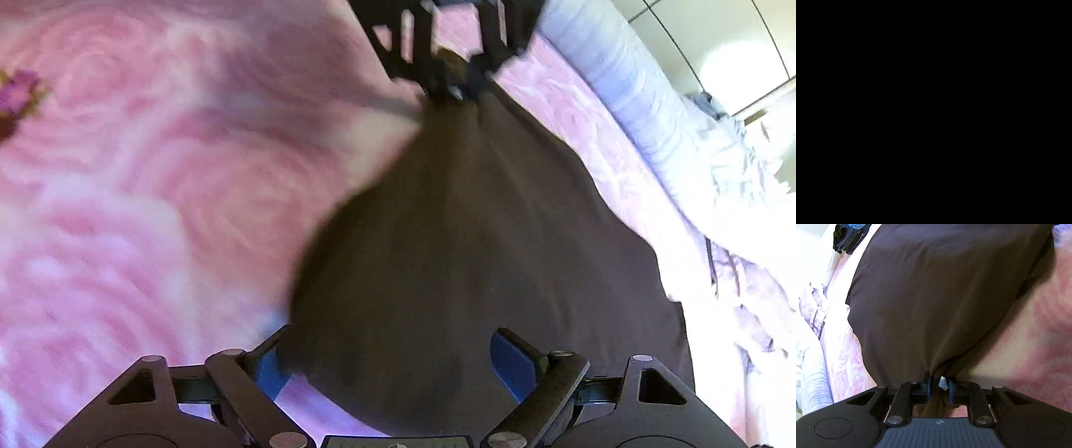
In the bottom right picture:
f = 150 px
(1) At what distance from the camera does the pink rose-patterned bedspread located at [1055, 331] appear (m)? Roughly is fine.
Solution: About 0.11 meters from the camera.
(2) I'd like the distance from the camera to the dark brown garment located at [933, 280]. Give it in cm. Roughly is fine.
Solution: Roughly 19 centimeters from the viewpoint.
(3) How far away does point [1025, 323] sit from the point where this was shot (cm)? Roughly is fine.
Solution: Maybe 13 centimeters.
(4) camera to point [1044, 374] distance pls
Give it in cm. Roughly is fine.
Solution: Approximately 11 centimeters.
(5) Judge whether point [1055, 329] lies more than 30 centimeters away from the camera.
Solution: No.
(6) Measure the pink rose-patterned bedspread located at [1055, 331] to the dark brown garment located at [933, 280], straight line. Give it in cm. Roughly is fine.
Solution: About 15 centimeters.
